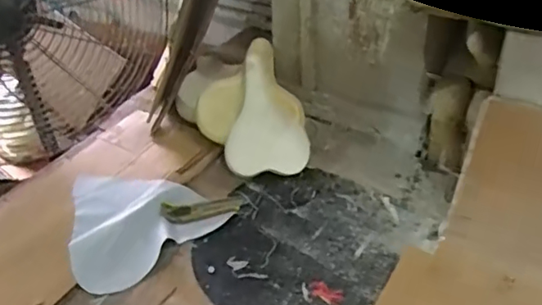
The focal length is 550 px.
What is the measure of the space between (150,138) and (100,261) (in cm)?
32.2

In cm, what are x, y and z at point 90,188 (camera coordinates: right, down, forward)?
(-34.6, 7.0, 106.3)

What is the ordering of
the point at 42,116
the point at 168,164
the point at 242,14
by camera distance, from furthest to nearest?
1. the point at 242,14
2. the point at 42,116
3. the point at 168,164

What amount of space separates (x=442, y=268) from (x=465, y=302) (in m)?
0.062

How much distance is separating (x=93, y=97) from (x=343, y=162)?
66.4 cm

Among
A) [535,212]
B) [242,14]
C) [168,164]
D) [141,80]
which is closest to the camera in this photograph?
[535,212]

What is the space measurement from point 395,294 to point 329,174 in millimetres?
294

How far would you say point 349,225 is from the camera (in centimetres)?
96.1

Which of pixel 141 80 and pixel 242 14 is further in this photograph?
pixel 242 14

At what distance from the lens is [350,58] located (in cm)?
111.6

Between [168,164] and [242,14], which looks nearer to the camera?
[168,164]

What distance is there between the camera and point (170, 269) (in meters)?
0.908

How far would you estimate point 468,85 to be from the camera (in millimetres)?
1063

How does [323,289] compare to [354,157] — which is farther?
[354,157]

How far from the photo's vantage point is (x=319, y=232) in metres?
0.955

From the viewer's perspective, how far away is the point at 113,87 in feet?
4.588

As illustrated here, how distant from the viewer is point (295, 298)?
856 mm

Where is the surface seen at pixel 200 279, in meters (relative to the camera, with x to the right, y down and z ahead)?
(-0.112, 0.204, 0.890)

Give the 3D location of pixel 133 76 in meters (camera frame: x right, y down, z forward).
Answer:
(-0.354, -0.194, 1.423)

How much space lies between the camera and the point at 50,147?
1.370 meters

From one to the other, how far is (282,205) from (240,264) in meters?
0.148

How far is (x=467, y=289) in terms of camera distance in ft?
2.748

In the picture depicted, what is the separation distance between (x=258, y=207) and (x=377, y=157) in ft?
0.862
